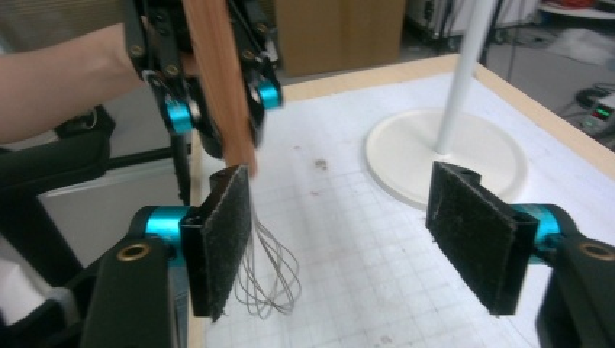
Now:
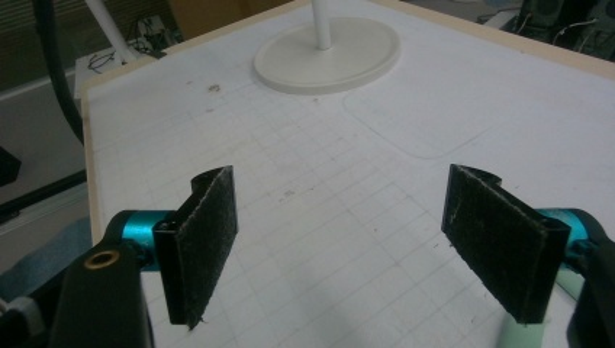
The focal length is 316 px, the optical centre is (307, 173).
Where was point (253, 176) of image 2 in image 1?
[351, 300]
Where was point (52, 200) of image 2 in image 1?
[133, 170]
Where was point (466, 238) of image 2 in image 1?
on the gripper
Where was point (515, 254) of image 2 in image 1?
on the gripper
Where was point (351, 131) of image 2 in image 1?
[460, 277]
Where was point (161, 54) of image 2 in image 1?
hidden
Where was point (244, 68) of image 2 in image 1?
[353, 147]
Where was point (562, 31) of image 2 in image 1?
out of view
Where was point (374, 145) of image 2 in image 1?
[484, 308]
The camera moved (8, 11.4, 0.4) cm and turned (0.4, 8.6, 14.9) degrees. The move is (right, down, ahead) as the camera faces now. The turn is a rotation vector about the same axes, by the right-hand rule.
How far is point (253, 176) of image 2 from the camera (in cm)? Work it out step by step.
Same point in image 1: (351, 300)
Lens distortion: small
With the camera's turn undone = (351, 300) rotated by (-0.4, -8.6, -14.9) degrees = (335, 291)
Shift in y = 291 - 176 = 115 px
Pixels from centre = 291 - 173 = 118 px
Depth = (focal length × move down - pixels from centre × move ahead) / shift = (316 × 11.4 - 118 × 0.4) / 115 = (3602.4 - 47.2) / 115 = 3555.2 / 115 = 30.9 cm
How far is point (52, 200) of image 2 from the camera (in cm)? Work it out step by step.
Same point in image 1: (133, 170)
Lens distortion: small
With the camera's turn undone = (133, 170) rotated by (-0.4, -8.6, -14.9) degrees = (72, 228)
Shift in y = 228 - 200 = 28 px
Pixels from centre = 228 - 173 = 55 px
Depth = (focal length × move down - pixels from centre × move ahead) / shift = (316 × 11.4 - 55 × 0.4) / 28 = (3602.4 - 22) / 28 = 3580.4 / 28 = 127.9 cm
